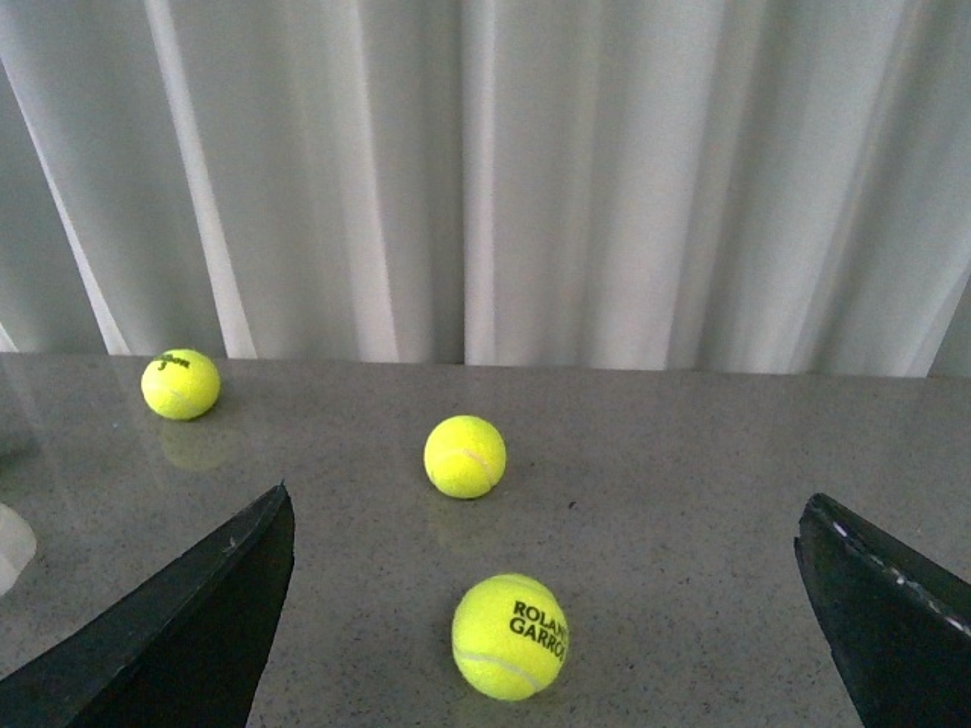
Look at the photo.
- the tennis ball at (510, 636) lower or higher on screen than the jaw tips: lower
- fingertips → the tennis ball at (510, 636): 254 mm
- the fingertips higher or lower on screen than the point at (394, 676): higher
